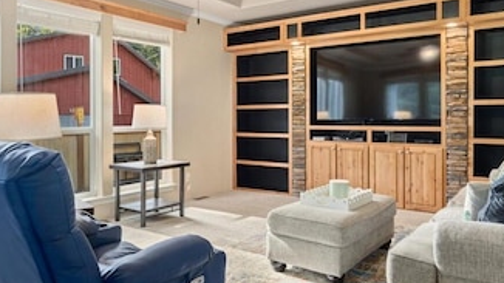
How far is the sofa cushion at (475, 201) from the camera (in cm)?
232.0
